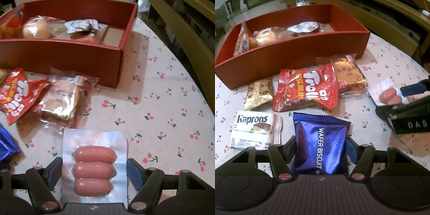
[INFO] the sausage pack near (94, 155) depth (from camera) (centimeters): 14
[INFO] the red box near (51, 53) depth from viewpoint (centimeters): 18
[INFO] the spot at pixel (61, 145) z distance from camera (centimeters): 17
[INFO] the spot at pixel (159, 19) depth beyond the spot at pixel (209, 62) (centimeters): 42
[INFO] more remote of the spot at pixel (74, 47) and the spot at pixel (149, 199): spot at pixel (74, 47)
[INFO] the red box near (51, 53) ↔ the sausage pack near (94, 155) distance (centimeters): 14
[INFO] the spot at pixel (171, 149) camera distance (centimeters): 17
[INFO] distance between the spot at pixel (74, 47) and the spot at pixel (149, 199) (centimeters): 17
